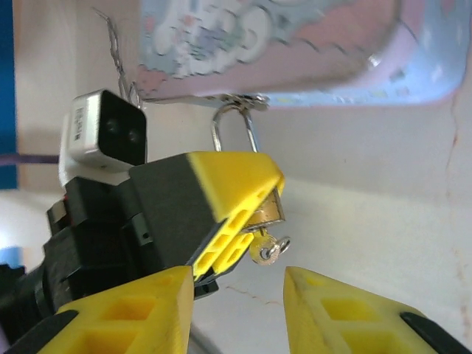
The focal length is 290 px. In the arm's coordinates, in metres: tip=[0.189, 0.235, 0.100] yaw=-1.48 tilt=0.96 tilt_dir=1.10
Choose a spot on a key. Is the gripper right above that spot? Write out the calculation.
Key: pixel (268, 249)
Spot straight below the gripper: (372, 240)
Gap right in the image ~ -0.023 m
Gap up in the image ~ -0.001 m
Image right, in the arm's axes = (cos(yaw), sin(yaw)) = (cos(-1.48), sin(-1.48)) = (0.091, -0.996)
Image up, in the arm's axes = (-sin(yaw), cos(yaw)) = (0.996, 0.091)
Move = gap right * image right + gap up * image up = -0.023 * (0.091, -0.996) + (-0.001) * (0.996, 0.091) = (-0.003, 0.023) m
New position = tip + move = (0.189, 0.235) + (-0.003, 0.023) = (0.186, 0.258) m
Length of the move = sqrt((-0.003)**2 + 0.023**2) = 0.023 m
Lined up (within 0.02 m)? 0.023 >= 0.02, so no
